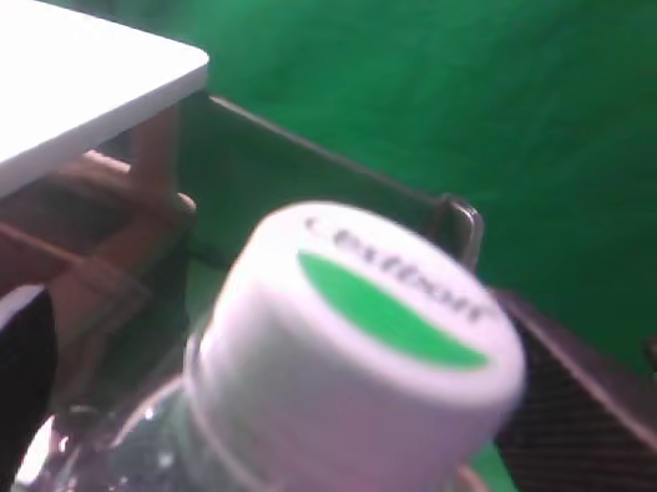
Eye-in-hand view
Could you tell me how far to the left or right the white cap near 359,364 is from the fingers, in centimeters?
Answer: 1.0 centimeters to the right
